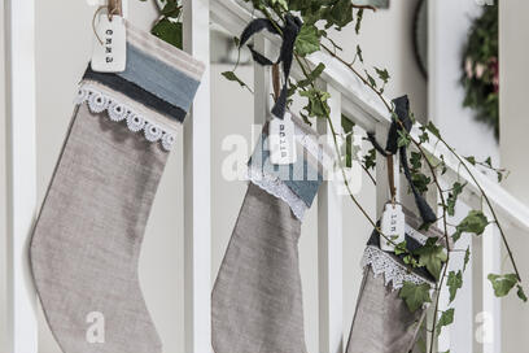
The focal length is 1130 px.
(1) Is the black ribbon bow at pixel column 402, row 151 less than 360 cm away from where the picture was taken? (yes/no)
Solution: Yes.
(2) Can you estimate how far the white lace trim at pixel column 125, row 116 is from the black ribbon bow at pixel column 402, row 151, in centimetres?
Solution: 40.1 cm.
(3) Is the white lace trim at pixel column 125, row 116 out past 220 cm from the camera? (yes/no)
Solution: No.
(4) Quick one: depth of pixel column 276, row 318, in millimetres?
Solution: 1507 mm.
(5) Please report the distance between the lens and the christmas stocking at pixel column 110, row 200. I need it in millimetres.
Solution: 1403 mm.
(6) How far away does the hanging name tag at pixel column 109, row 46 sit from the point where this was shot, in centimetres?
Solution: 139.5 cm.
